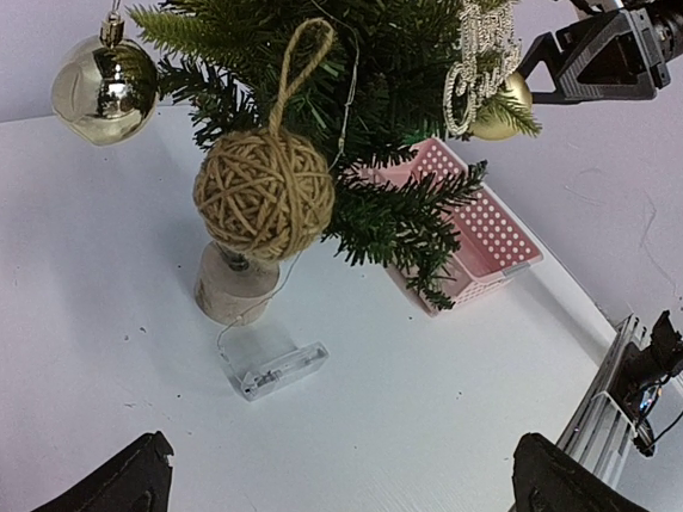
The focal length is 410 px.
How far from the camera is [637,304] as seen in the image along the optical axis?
69.7 cm

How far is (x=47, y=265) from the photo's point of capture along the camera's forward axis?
0.32 m

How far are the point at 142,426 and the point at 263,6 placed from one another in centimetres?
29.7

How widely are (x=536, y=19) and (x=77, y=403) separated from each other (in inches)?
38.59

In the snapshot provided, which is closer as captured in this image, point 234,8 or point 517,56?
point 234,8

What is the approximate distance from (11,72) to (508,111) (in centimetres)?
58.1

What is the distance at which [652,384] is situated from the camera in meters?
0.52

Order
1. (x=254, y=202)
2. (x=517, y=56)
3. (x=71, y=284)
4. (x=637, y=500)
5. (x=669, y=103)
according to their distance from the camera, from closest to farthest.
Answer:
(x=254, y=202) < (x=517, y=56) < (x=71, y=284) < (x=637, y=500) < (x=669, y=103)

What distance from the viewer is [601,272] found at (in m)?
0.74

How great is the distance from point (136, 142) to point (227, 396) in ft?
1.19

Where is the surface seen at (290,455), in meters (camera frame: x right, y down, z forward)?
(-0.042, 0.166, 0.310)

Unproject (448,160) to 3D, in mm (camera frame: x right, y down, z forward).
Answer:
(179, -160, 654)

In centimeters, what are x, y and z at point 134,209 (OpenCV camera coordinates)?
(-23.1, -5.2, 41.3)

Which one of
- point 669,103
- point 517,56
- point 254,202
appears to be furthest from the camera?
point 669,103

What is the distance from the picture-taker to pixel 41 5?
34.3 centimetres

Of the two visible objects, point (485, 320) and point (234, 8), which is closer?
point (234, 8)

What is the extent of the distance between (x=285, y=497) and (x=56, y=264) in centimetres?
29.7

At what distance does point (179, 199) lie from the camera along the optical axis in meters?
0.45

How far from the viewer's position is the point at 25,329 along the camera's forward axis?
0.897 feet

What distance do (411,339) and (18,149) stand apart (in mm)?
539

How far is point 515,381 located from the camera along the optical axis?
0.47m

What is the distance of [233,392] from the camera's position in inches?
12.92

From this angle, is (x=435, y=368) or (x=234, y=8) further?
(x=435, y=368)
